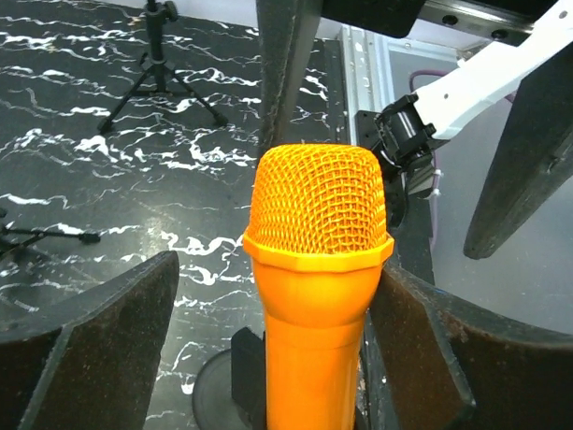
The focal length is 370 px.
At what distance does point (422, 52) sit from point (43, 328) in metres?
0.79

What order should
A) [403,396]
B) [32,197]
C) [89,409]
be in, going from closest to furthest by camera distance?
[89,409]
[403,396]
[32,197]

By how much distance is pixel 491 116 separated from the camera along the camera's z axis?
0.71 m

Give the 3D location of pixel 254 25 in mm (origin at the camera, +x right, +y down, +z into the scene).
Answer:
(-56, -331, 636)

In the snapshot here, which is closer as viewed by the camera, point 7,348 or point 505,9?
point 7,348

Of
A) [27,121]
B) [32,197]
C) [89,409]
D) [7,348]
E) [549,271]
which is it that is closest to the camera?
[7,348]

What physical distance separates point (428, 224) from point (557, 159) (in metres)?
0.49

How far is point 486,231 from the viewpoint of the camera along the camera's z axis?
0.438 ft

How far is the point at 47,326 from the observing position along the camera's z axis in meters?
0.07

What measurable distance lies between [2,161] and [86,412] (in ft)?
1.69

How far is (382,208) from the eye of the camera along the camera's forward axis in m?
0.12

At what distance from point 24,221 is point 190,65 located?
330mm

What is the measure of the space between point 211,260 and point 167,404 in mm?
178

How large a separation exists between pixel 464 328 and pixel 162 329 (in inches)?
4.01

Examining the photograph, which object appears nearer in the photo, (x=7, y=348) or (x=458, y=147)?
(x=7, y=348)

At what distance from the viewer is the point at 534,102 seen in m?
0.14

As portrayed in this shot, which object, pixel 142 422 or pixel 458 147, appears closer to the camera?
pixel 142 422

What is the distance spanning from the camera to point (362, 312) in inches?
4.54

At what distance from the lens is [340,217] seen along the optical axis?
107 millimetres

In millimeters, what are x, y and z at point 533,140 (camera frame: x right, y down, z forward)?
(84, -25, 126)

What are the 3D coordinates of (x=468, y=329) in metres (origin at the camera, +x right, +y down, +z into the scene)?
(0.037, 0.023, 0.075)

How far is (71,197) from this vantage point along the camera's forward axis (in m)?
0.47

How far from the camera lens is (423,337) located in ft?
0.31
